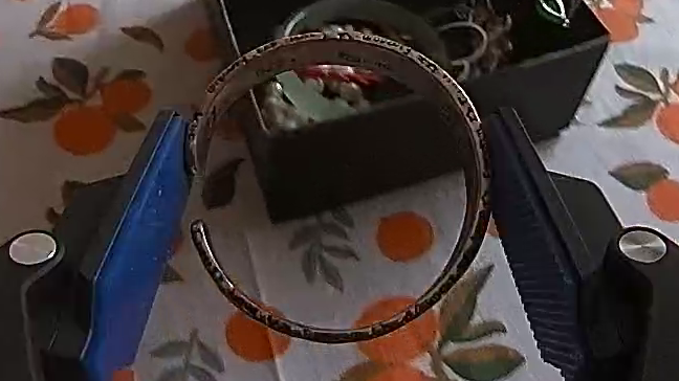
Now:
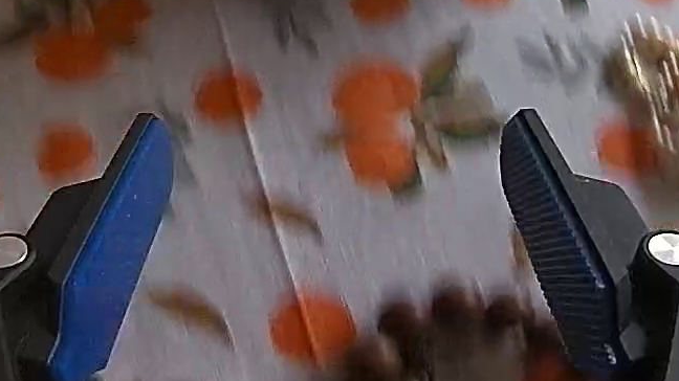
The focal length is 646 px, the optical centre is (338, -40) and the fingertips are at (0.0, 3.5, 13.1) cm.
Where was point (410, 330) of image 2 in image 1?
out of view
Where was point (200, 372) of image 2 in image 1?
out of view
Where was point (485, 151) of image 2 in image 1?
out of view
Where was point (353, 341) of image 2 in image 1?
out of view
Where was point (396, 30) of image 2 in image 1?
[420, 267]
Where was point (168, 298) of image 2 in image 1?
out of view
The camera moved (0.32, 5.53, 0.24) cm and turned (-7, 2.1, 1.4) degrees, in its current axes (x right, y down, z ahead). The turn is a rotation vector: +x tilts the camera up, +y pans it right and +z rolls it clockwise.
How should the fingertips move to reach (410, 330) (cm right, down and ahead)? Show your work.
Match in image 1: out of view, so can't triangulate
Depth by eye ≈ 13.7 cm
Right of the camera ≈ 1.8 cm
Down from the camera ≈ 8.9 cm
Offset = (right, down, depth) − fingertips = (1.8, 8.9, 13.7) − (0.0, 3.5, 13.1) = (1.8, 5.4, 0.6) cm
Between the fingers? no
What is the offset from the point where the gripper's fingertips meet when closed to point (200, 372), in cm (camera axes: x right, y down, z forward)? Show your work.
Match in image 1: out of view, so can't triangulate
Depth by eye ≈ 13.3 cm
Right of the camera ≈ -3.4 cm
Down from the camera ≈ 10.1 cm
Offset = (right, down, depth) − fingertips = (-3.4, 10.1, 13.3) − (0.0, 3.5, 13.1) = (-3.4, 6.6, 0.2) cm
Between the fingers? no
